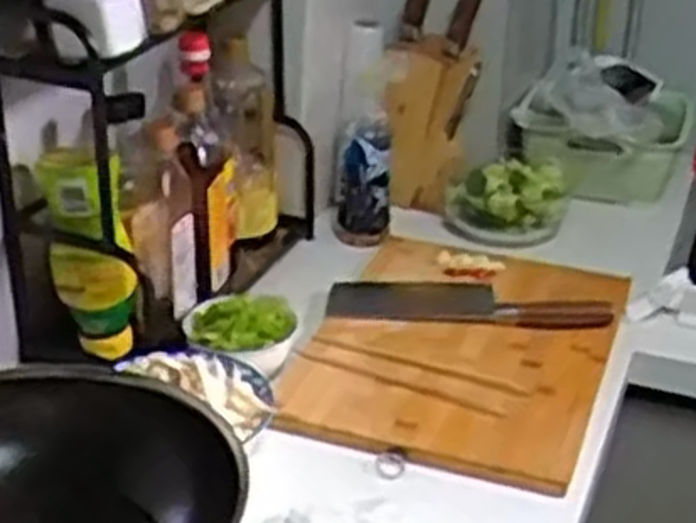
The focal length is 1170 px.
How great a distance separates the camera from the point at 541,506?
1057mm

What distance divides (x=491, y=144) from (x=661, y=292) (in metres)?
0.314

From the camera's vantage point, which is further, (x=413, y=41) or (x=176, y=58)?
(x=413, y=41)

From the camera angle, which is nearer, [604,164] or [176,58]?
[176,58]

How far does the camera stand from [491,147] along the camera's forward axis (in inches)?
59.47

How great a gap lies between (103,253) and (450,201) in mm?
506

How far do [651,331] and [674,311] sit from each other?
0.136 feet

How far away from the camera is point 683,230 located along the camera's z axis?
1.446 metres

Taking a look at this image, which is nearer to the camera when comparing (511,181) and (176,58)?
(176,58)

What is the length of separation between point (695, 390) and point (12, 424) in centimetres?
72.6

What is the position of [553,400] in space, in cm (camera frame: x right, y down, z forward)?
(20.5, 13.9, 117.1)

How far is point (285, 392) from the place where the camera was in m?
1.165

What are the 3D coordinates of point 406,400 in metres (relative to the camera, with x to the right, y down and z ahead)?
(0.058, 0.137, 1.160)

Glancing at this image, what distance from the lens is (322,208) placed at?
4.762 ft

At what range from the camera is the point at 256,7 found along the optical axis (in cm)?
131.3

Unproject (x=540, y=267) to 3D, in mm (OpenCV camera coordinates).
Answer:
(227, 7, 1382)

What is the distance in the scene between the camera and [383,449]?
1.100m

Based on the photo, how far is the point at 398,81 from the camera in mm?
1427

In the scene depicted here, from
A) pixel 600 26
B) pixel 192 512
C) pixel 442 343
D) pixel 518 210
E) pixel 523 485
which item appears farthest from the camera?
pixel 600 26

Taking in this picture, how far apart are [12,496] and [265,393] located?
11.00 inches

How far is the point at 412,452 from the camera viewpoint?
42.93 inches

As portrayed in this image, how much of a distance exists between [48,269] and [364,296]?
0.359 metres

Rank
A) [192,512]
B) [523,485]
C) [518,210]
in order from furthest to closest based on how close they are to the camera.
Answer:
[518,210], [523,485], [192,512]
